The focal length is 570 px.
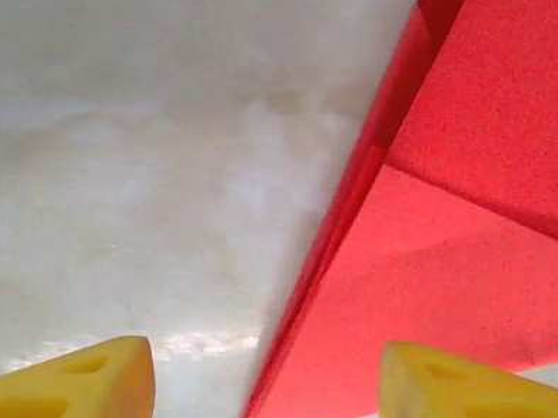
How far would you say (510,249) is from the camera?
0.151 meters

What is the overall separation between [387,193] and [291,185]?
27 millimetres

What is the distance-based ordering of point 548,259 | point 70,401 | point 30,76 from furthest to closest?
point 548,259 → point 30,76 → point 70,401

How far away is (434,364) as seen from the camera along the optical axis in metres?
0.083

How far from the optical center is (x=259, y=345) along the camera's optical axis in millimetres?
169

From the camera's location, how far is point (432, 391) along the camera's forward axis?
74 mm

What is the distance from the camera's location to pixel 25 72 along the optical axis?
12.8 centimetres

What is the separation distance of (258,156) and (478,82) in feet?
0.195

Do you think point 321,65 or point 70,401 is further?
point 321,65

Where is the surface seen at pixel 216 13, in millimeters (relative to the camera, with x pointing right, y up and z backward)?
(-16, 49, -139)

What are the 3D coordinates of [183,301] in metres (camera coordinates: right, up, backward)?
(-0.026, -0.025, -0.157)

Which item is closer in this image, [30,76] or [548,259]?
[30,76]

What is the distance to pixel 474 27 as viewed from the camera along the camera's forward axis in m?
0.135

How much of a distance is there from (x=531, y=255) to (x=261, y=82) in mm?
85

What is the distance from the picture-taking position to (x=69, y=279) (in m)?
0.145

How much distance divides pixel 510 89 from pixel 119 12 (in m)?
0.098

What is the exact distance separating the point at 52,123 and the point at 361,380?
0.359 feet

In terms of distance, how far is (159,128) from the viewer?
142 millimetres

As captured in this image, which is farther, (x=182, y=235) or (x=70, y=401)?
(x=182, y=235)

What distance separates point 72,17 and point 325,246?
0.289ft

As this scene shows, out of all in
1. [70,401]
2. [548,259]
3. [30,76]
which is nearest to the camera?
[70,401]

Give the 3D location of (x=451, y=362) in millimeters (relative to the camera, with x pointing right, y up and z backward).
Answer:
(25, -22, -84)

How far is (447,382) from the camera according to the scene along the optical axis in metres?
0.077
